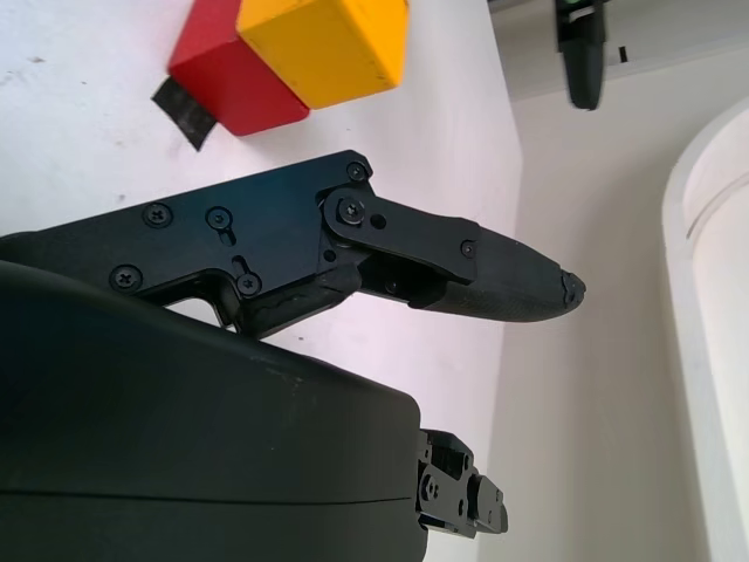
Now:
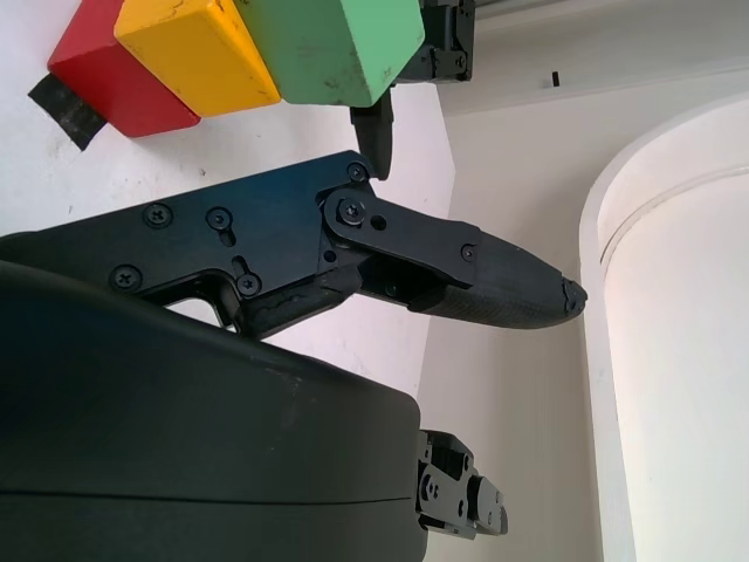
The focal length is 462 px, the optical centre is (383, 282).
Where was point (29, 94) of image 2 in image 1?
[152, 98]
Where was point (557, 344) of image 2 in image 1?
[638, 335]
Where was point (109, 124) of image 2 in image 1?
[219, 124]
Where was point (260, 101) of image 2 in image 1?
[375, 87]
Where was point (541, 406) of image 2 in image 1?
[623, 401]
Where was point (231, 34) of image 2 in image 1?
[356, 17]
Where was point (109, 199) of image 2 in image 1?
hidden
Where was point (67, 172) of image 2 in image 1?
[185, 174]
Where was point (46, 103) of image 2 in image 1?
[166, 106]
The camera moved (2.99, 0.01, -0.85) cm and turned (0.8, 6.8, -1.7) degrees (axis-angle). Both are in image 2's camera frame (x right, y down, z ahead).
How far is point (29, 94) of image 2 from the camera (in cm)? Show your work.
In image 1: (152, 98)
Lens distortion: small
With the camera's turn undone = (152, 98) rotated by (-0.8, -6.8, 1.7) degrees = (86, 85)
Disparity in x = 86 - 29 = 57 px
Pixels from centre = 86 - 383 = -297 px
Depth = (focal length × move right - pixels from centre × move ahead) / disparity = (462 × 2.99 - (-297) × (-0.85)) / 57 = (1381.38 - 252.45) / 57 = 1128.93 / 57 = 19.8 cm
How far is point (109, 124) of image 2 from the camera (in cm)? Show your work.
In image 1: (219, 124)
Lens distortion: small
With the camera's turn undone = (219, 124) rotated by (-0.8, -6.8, 1.7) degrees = (160, 118)
Disparity in x = 160 - 109 = 51 px
Pixels from centre = 160 - 383 = -223 px
Depth = (focal length × move right - pixels from centre × move ahead) / disparity = (462 × 2.99 - (-223) × (-0.85)) / 51 = (1381.38 - 189.55) / 51 = 1191.83 / 51 = 23.4 cm
